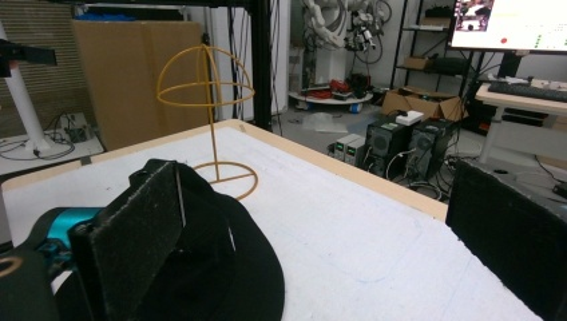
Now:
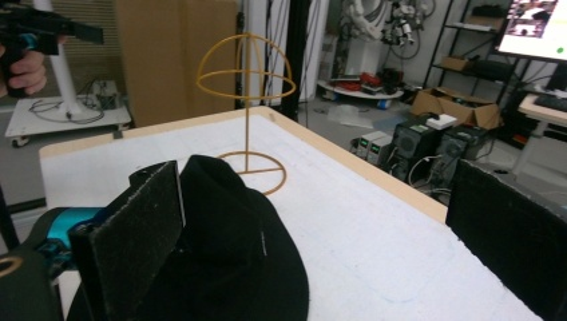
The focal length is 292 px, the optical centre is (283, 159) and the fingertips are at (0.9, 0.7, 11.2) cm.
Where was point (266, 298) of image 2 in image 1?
[242, 295]
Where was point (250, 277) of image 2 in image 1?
[220, 272]
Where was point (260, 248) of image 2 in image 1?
[228, 244]
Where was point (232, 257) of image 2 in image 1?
[198, 252]
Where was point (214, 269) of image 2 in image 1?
[182, 267]
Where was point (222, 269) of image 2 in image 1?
[190, 266]
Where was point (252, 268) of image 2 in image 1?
[221, 263]
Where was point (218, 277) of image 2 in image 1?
[187, 274]
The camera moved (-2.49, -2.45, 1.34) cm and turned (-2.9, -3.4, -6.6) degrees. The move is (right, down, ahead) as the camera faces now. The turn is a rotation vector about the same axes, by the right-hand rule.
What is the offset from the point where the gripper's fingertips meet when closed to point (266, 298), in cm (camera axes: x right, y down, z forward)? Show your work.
Match in image 1: (242, 295)
Lens distortion: small
Corrected for the turn = (242, 295) rotated by (2.9, 3.4, 6.6) degrees = (246, 272)
Parallax in y = 272 − 298 = -26 px
Pixels from centre = 272 − 159 = 113 px
Depth = (focal length × move down − pixels from centre × move ahead) / parallax = (292 × (-2.45) − 113 × 1.34) / (-26) = (-715.4 − 151.42) / (-26) = -866.82 / (-26) = 33.3 cm
Right of the camera ≈ -1.9 cm
Down from the camera ≈ 16.0 cm
Offset = (right, down, depth) − fingertips = (-1.9, 16.0, 33.3) − (0.9, 0.7, 11.2) = (-2.8, 15.3, 22.1) cm
Is that point where the fingertips would close? no
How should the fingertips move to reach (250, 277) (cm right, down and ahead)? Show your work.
Match in image 1: (220, 272)
Lens distortion: small
Corrected for the turn = (220, 272) rotated by (2.9, 3.4, 6.6) degrees = (228, 247)
Parallax in y = 247 − 277 = -30 px
Pixels from centre = 247 − 159 = 88 px
Depth = (focal length × move down − pixels from centre × move ahead) / parallax = (292 × (-2.45) − 88 × 1.34) / (-30) = (-715.4 − 117.92) / (-30) = -833.32 / (-30) = 27.8 cm
Right of the camera = (x − centre x) × depth / focal length = (250 − 283) × 27.8 / 292 = -3.1 cm
Down from the camera = (y − centre y) × depth / focal length = (277 − 159) × 27.8 / 292 = 11.2 cm
Offset = (right, down, depth) − fingertips = (-3.1, 11.2, 27.8) − (0.9, 0.7, 11.2) = (-4.0, 10.5, 16.6) cm
Is that point where the fingertips would close? no
